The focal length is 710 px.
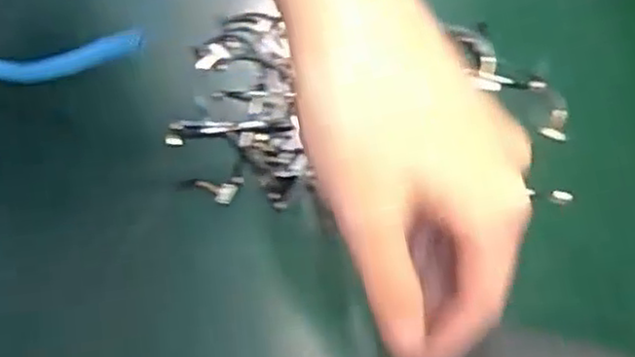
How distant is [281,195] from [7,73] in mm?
161

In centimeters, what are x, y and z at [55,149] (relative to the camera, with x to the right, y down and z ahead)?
(-14.3, -1.6, 37.8)

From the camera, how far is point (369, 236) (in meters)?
0.21

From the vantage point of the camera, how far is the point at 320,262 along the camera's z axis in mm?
381

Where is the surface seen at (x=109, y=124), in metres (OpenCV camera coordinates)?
(-0.114, -0.030, 0.384)

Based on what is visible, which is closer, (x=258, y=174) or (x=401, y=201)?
(x=401, y=201)

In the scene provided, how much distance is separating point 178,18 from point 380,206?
0.776 ft

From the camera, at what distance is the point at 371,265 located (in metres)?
0.21

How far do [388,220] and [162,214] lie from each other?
20.1cm

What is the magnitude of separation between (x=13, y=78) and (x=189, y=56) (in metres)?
0.10

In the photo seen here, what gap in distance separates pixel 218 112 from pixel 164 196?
0.06 metres

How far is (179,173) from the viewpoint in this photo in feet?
1.24

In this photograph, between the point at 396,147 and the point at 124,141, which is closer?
the point at 396,147

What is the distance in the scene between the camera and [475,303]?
224 millimetres

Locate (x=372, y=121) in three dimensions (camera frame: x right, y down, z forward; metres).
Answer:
(0.015, -0.016, 0.196)

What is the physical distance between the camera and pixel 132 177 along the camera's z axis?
379mm

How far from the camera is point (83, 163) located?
378mm

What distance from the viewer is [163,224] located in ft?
1.24

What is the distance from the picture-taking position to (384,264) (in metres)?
0.21

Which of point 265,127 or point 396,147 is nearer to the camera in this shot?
point 396,147

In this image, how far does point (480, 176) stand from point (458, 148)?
1.1cm
